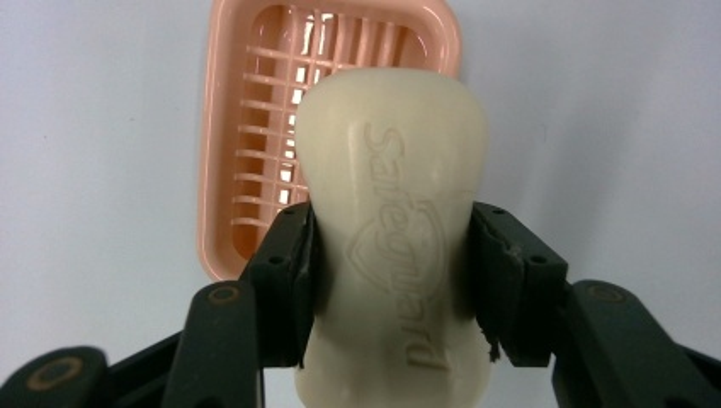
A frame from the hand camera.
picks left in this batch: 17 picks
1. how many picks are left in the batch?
17 picks
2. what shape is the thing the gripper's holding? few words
Rounded bar, narrower in the middle
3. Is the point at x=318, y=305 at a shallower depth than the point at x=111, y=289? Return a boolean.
True
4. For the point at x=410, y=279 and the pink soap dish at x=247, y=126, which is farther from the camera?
pink soap dish at x=247, y=126
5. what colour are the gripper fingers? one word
Black
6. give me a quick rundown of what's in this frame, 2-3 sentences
A black two-jaw gripper is holding a cream bar of soap with Safeguard pressed into it. Behind it is a pink slatted dish with rounded corners, partly hidden by the soap. The background is a plain pale surface.
